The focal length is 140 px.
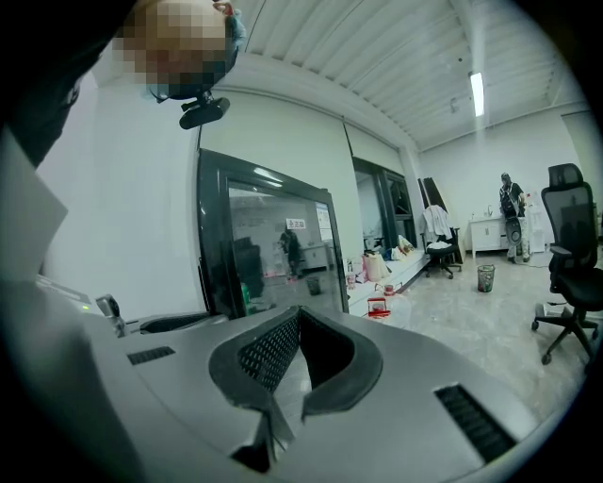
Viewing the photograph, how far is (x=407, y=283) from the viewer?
184.2 cm

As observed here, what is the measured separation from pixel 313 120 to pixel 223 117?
1075mm

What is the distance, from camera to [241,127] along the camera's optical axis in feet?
3.48

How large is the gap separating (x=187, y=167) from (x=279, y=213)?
2.896 feet

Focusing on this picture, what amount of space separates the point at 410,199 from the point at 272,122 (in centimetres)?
307.4

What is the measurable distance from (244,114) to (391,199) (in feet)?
8.18

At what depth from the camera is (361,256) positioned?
4.915 ft

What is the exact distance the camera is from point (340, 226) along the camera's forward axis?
155.4 cm

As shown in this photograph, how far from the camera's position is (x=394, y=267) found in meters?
1.75

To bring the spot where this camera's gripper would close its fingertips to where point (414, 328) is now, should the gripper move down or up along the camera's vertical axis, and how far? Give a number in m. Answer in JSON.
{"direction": "down", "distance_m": 0.805}

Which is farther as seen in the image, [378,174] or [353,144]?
[378,174]

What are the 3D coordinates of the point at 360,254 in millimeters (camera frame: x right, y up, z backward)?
(735, -181, -1706)

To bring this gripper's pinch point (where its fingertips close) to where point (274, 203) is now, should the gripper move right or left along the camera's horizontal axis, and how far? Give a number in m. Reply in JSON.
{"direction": "left", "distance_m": 0.064}

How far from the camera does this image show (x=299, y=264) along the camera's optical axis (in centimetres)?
38.8

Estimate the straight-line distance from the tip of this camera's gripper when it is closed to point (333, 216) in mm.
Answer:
385

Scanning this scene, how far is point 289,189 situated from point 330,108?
2.14 meters

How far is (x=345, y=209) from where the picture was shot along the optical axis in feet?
5.27

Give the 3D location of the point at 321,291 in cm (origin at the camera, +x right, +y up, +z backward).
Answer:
(6.1, -15.7, -42.0)

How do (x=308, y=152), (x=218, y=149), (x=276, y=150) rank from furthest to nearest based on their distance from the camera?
(x=308, y=152), (x=276, y=150), (x=218, y=149)

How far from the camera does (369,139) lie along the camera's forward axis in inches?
81.92

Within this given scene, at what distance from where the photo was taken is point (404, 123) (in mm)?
2084

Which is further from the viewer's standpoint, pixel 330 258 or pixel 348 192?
pixel 348 192

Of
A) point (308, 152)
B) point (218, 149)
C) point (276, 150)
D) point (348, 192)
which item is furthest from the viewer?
point (348, 192)

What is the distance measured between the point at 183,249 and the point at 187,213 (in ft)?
0.72

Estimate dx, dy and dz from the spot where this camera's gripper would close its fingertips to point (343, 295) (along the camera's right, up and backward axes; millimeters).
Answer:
(150, -139, -352)

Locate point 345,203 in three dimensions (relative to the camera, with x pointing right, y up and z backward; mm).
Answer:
(514, 431, -1613)
